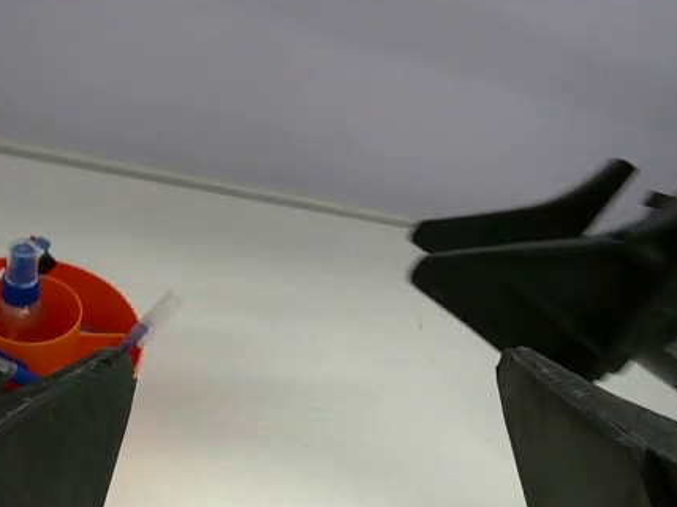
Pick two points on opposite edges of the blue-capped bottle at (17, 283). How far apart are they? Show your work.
Actual span ≈ 6.2 cm
Edge pixels: (17, 240), (17, 340)
Apparent span = 340 - 240 = 100 px
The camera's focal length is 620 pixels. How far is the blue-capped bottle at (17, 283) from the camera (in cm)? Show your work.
Distance from the camera = focal length · actual span / apparent span = 620 · 6.2 / 100 = 38.4 cm
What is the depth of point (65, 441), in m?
0.115
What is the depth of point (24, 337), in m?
0.385
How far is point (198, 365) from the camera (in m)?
0.553
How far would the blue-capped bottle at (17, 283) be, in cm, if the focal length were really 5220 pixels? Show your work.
Distance from the camera = focal length · actual span / apparent span = 5220 · 6.2 / 100 = 323.6 cm
